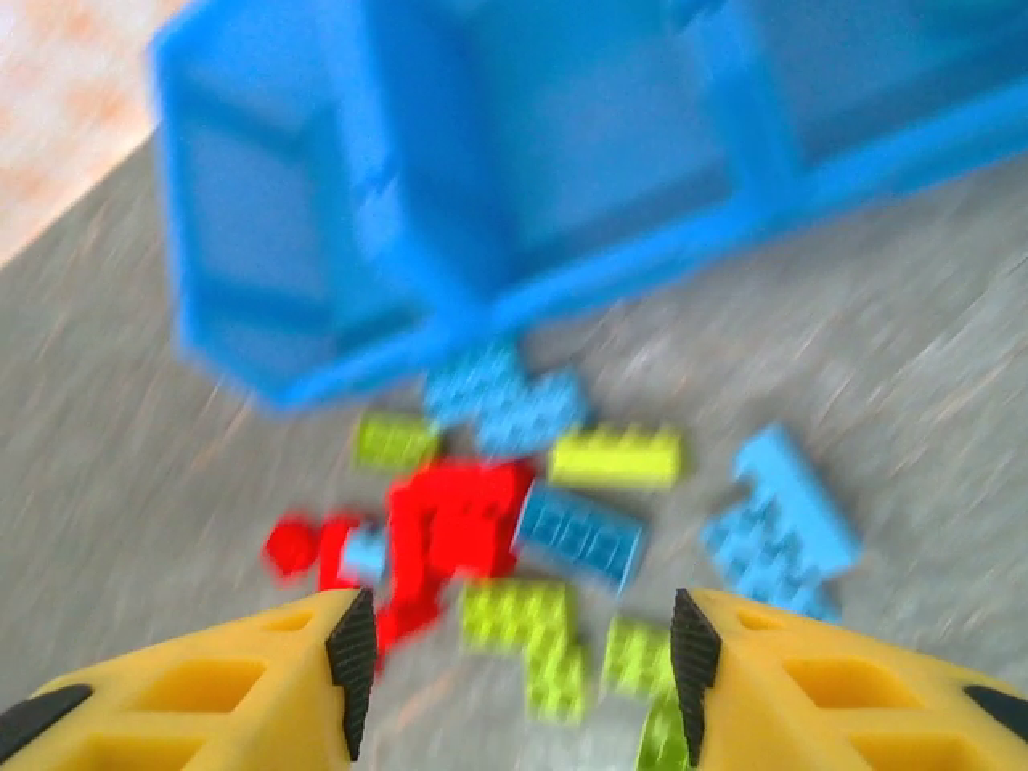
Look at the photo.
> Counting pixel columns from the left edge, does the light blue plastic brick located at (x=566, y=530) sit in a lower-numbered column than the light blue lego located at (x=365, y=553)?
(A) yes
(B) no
B
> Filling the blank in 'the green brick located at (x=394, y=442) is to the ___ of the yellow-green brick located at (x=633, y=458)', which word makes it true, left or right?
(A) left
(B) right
A
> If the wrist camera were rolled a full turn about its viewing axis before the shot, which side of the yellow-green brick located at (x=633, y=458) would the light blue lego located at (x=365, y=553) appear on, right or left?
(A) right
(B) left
B
